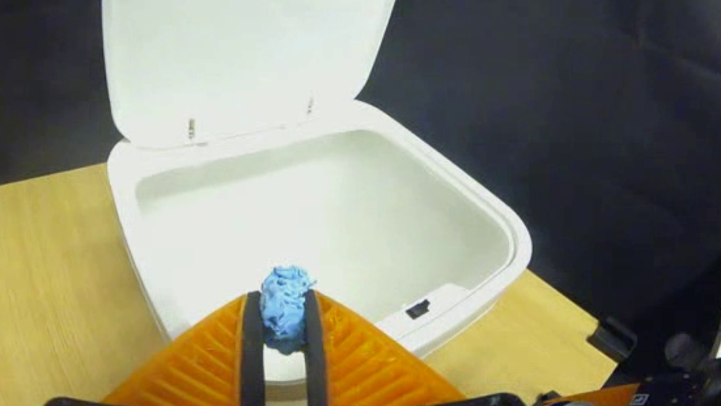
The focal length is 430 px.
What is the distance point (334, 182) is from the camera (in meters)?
0.35

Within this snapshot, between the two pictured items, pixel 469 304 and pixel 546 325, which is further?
pixel 546 325

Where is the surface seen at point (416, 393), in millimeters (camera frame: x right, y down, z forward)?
(16, 53, 93)

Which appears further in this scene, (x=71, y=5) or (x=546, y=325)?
(x=546, y=325)

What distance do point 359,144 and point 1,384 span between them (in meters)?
0.44

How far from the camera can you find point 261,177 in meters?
0.30

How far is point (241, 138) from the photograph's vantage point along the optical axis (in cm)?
27.2

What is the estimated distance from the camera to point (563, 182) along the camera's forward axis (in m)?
0.62

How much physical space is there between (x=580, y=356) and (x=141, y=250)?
24.29 inches

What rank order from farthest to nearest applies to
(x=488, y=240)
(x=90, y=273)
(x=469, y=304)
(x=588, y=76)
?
(x=588, y=76) → (x=90, y=273) → (x=488, y=240) → (x=469, y=304)

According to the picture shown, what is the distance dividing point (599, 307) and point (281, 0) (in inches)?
30.90

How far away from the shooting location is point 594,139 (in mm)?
565

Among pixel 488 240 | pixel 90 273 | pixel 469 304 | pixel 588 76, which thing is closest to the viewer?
pixel 469 304

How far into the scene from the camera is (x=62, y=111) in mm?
412

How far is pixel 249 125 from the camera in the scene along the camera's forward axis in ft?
0.91

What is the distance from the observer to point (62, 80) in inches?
14.98

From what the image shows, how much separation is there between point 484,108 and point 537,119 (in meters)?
0.09

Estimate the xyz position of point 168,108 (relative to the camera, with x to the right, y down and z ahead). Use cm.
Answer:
(-11.3, -6.2, 22.2)

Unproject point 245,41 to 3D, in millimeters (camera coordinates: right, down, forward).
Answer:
(-67, -109, 225)

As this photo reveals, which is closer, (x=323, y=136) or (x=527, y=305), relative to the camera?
(x=323, y=136)

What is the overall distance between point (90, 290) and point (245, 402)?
1.362 ft

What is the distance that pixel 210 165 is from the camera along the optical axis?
25.4 cm

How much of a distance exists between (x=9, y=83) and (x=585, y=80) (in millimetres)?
769
